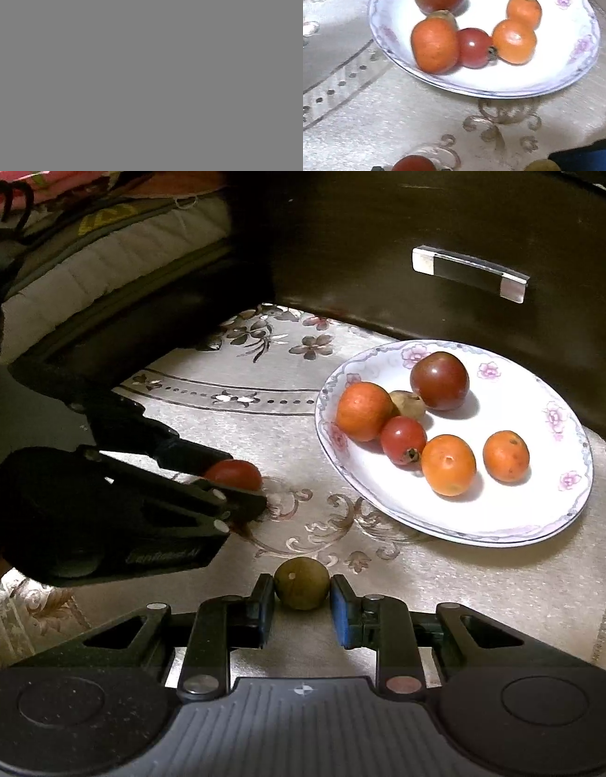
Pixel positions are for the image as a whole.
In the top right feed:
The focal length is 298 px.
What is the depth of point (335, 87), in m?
0.21
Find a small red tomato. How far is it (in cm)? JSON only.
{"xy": [475, 47], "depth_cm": 19.0}
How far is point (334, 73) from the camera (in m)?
0.22
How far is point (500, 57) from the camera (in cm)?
21.0
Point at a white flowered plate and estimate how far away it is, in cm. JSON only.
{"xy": [580, 52], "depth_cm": 18.5}
